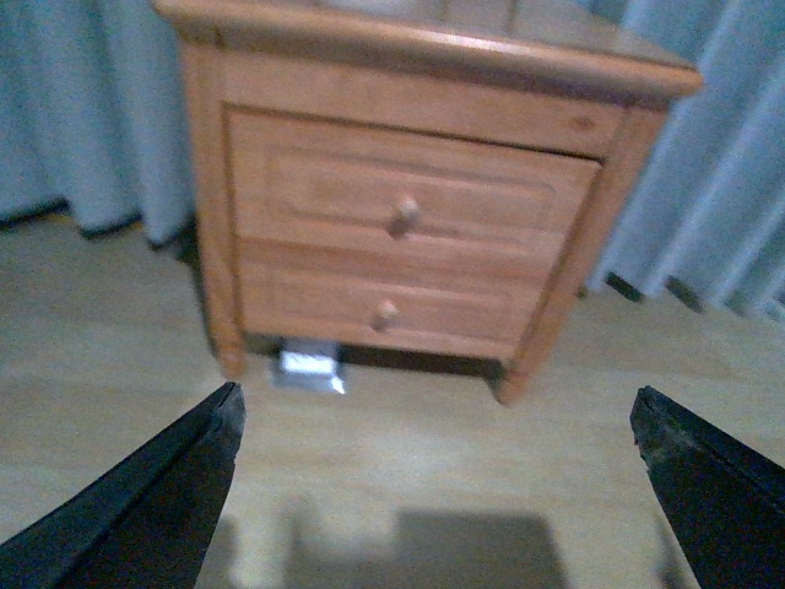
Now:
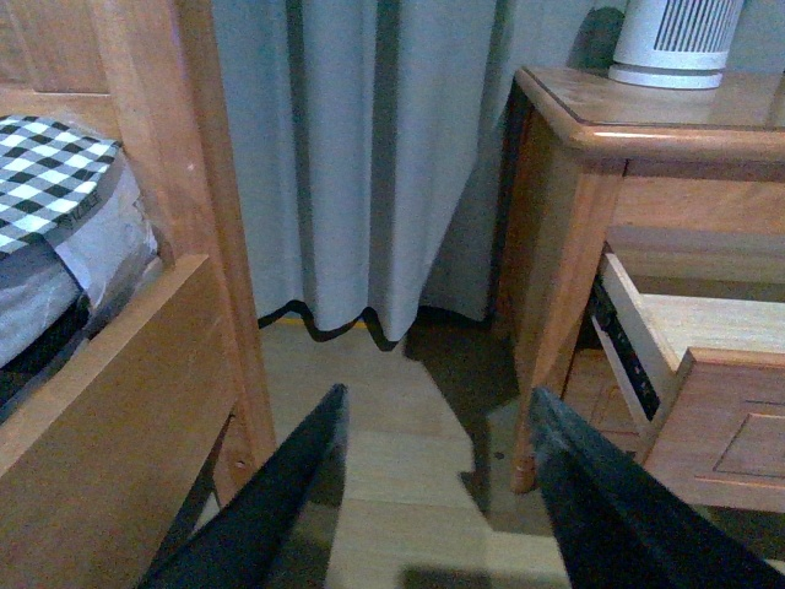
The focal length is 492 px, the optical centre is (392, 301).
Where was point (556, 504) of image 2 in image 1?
on the gripper
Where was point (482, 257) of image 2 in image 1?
hidden
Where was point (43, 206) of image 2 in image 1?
out of view
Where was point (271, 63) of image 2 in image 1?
out of view
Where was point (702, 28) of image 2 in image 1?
out of view
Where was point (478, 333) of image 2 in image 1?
hidden
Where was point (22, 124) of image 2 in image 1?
out of view
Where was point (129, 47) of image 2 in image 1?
out of view
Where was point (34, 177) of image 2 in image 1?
out of view
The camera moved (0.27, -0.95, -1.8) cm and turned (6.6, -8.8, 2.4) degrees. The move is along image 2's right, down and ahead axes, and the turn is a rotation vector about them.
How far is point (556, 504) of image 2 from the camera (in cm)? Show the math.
Same point in image 1: it moves with the camera, so can't triangulate
Estimated depth ~ 8.7 cm
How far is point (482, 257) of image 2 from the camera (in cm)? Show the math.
Same point in image 1: hidden, so can't triangulate
Estimated depth ~ 87.1 cm
